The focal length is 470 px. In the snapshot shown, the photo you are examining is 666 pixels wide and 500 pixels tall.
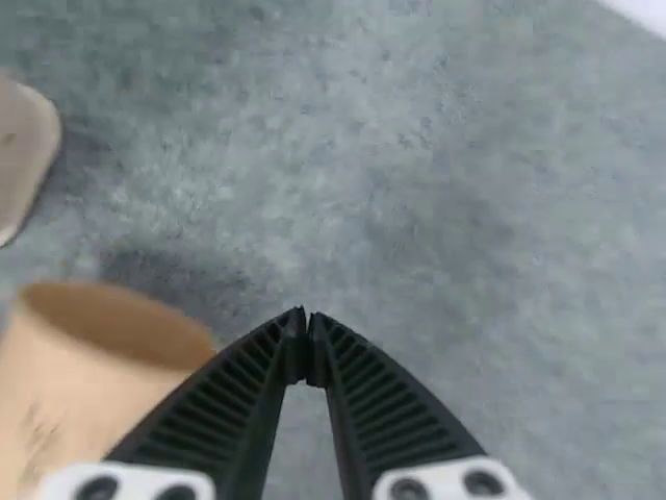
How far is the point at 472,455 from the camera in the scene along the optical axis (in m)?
0.08

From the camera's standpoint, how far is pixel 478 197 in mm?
242

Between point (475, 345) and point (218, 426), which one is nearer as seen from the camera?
point (218, 426)

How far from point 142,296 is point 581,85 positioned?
9.90 inches

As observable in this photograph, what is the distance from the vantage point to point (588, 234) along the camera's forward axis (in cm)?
25.8

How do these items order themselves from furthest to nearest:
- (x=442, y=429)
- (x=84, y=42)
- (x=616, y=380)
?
(x=616, y=380) > (x=84, y=42) > (x=442, y=429)

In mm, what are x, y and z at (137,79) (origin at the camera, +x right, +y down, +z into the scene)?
(-81, -70, 201)

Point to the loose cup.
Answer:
[84, 355]

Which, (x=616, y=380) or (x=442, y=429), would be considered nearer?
(x=442, y=429)

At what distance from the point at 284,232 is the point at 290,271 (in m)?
0.02

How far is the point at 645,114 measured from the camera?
273 millimetres

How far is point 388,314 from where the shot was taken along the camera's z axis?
0.23 m

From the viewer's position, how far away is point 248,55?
21.3 cm

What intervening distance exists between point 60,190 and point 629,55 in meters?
0.30

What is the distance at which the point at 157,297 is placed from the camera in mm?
203

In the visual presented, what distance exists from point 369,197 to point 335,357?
0.12 metres

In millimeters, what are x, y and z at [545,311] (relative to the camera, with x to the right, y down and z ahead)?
(114, 35, 249)

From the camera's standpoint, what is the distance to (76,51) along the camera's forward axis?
0.20 meters
